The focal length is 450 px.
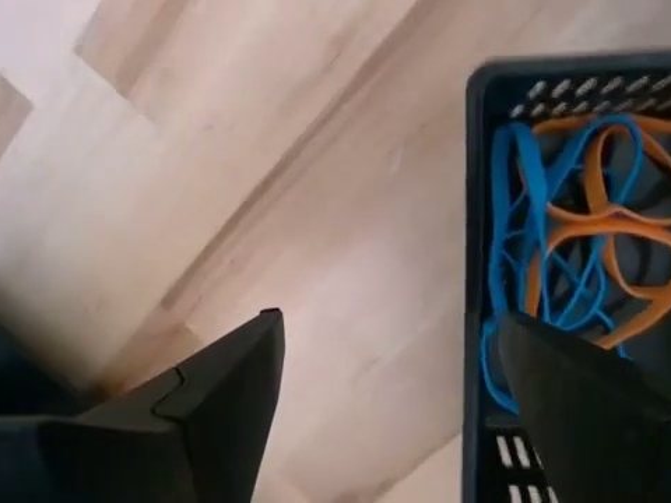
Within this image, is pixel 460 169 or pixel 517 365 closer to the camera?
pixel 517 365

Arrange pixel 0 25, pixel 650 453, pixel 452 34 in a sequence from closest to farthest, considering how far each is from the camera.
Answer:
pixel 650 453
pixel 452 34
pixel 0 25

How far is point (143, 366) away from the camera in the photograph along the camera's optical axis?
0.699 feet

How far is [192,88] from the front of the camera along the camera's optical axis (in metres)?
0.184

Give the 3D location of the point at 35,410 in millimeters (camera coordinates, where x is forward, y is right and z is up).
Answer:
(204, -133, -70)

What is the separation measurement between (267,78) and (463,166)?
84 millimetres

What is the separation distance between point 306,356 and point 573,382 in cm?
13.9

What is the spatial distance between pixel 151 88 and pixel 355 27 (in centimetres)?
8.6

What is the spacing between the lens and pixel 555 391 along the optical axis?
8.1 cm

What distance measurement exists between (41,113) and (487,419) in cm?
23.0

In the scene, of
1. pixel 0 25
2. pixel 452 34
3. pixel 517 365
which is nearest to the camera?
pixel 517 365

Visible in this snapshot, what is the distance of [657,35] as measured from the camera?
0.514 ft

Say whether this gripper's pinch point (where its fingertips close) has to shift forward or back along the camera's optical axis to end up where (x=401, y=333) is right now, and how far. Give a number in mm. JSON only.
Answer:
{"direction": "forward", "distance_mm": 84}

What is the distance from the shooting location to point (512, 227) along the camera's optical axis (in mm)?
173

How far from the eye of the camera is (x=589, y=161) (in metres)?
0.156

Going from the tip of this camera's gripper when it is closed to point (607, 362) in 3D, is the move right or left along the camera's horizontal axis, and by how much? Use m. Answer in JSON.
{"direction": "right", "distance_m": 0.031}

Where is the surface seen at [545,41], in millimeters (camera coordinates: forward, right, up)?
(163, 77, 77)

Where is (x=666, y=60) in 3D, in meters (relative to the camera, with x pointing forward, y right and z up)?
(0.111, 0.084, 0.049)

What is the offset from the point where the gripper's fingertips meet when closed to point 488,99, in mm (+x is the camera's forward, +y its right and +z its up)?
(19, 29, 64)

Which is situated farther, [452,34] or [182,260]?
[182,260]

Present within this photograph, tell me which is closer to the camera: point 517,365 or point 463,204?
point 517,365

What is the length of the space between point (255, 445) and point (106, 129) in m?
0.159

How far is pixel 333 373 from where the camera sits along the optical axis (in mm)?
201

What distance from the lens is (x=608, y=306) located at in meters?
0.175

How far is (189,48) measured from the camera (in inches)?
7.13

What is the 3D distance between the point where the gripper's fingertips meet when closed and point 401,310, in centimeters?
8.3

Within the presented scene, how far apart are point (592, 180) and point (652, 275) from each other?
0.051 m
